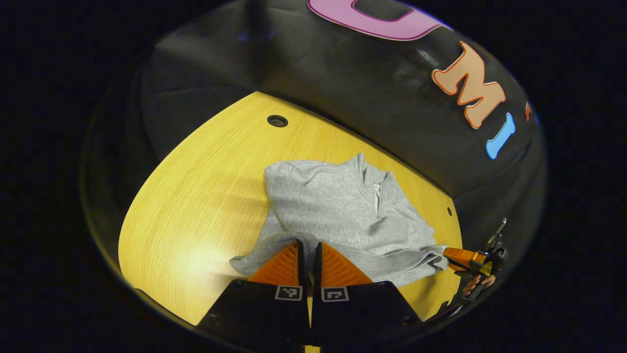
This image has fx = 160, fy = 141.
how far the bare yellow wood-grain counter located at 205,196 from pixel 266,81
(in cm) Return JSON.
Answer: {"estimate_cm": 34.4}
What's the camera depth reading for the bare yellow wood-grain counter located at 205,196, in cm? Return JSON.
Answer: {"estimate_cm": 19.3}
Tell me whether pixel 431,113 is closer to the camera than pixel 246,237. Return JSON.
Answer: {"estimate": false}
